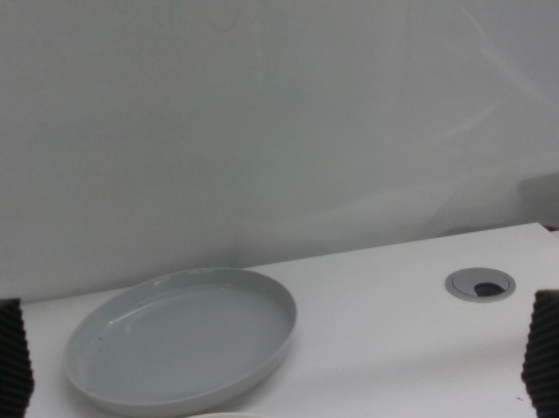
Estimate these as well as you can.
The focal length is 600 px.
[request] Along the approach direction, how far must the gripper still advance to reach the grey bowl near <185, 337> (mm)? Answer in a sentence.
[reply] The forward offset of the grey bowl near <185, 337> from the gripper's fingertips along the gripper's axis is 328 mm.
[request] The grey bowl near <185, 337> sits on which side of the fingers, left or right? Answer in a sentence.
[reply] Aligning the TCP with the grey bowl near <185, 337> requires a shift to the left.
